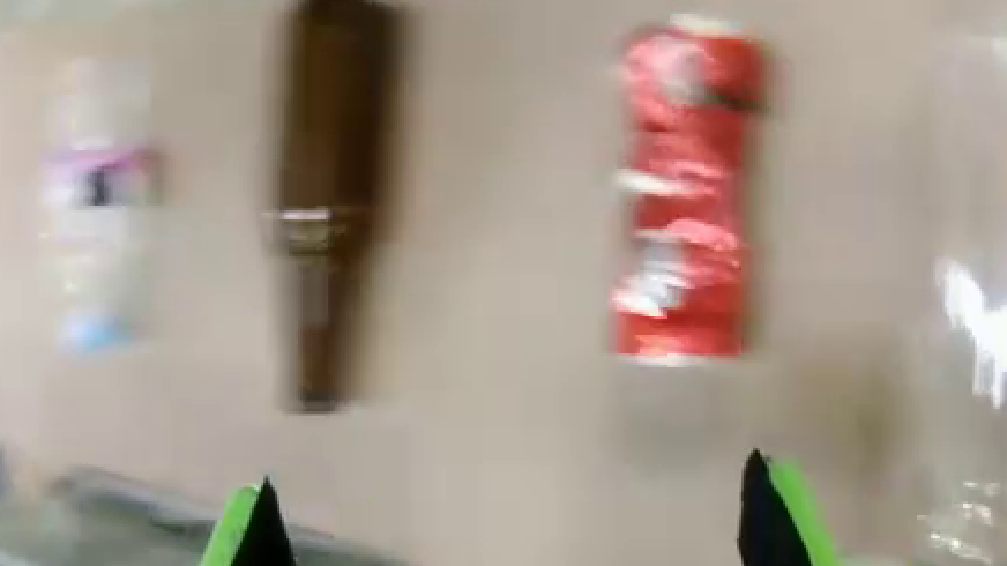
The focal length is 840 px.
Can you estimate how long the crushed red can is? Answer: 127 mm
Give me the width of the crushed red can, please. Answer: 47 mm
